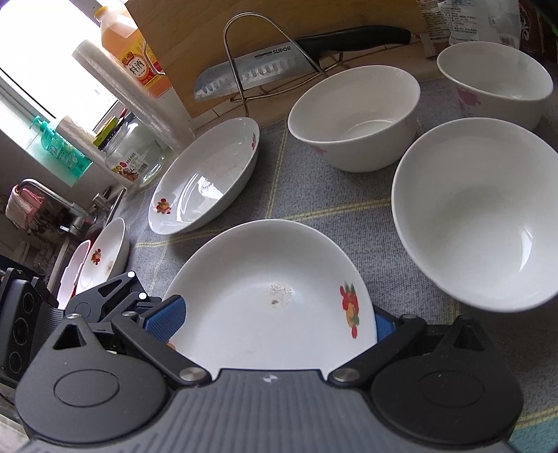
**Question:** Estimate the depth separation of pixel [178, 145] relative to pixel [195, 310]. Give it in m.
**Answer:** 0.246

**Question:** what depth is pixel [168, 329] at
Give it in m.
**Answer:** 0.116

**Question:** Find the distance between pixel [122, 239] and the camera. Give it in m.
**Answer:** 0.339

**Question:** Compared with pixel [123, 199], is pixel [391, 355] closer to the camera? (yes/no)
**Answer:** yes

**Question:** Estimate the true distance between pixel [455, 176] and pixel [123, 199]. Give it in m.
**Answer:** 0.638

